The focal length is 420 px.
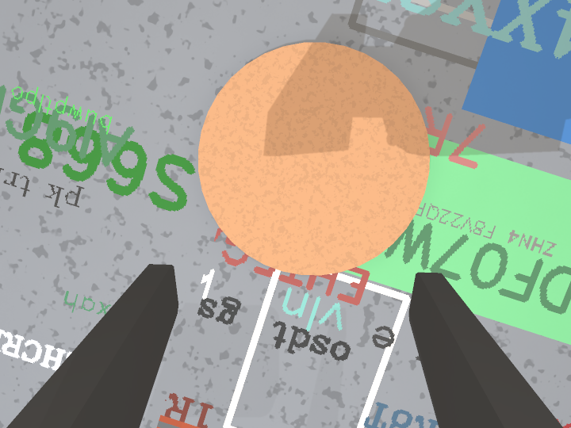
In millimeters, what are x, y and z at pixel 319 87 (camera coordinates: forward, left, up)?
(188, -15, 56)

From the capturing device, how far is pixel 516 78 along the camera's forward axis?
0.189 meters

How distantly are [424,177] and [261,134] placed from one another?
7.6cm

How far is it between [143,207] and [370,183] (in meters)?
0.106

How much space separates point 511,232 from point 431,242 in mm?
36

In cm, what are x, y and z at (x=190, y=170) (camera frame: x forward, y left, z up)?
(19.7, 4.4, 2.0)

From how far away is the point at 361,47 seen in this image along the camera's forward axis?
189 millimetres

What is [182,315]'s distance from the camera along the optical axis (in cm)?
20.4

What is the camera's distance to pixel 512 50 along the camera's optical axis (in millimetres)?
187

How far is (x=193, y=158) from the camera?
197mm

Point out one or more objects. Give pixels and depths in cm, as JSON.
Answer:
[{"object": "coaster", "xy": [313, 158], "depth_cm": 19.1}]

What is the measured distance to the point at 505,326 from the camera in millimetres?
200

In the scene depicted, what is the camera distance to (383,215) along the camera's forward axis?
193mm

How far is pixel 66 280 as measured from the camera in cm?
20.5

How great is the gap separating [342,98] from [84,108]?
0.388 ft
